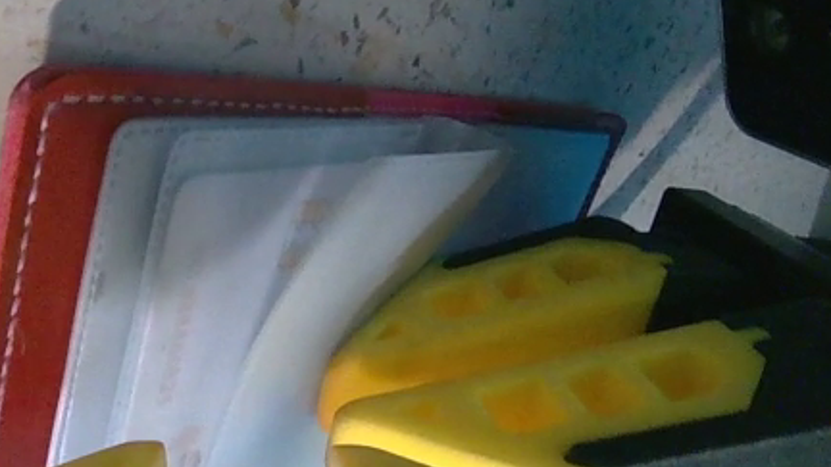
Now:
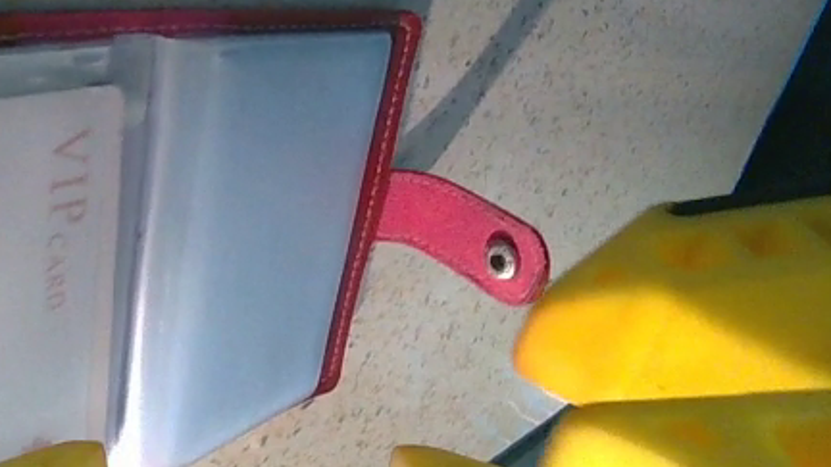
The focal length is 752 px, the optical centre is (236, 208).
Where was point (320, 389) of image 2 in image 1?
hidden
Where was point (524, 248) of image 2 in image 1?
hidden
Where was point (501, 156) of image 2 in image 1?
hidden
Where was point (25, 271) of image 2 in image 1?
[321, 321]
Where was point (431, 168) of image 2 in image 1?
hidden
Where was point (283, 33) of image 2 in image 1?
[535, 121]
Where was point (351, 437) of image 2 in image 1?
out of view
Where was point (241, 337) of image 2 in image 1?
hidden
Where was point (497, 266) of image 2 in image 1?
hidden
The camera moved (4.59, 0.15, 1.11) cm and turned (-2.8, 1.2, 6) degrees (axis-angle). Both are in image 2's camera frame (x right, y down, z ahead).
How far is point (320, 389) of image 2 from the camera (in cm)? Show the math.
In image 1: hidden, so can't triangulate
Depth by eye ≈ 20.1 cm
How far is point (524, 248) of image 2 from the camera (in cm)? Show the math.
In image 1: hidden, so can't triangulate
Depth by eye ≈ 17.7 cm
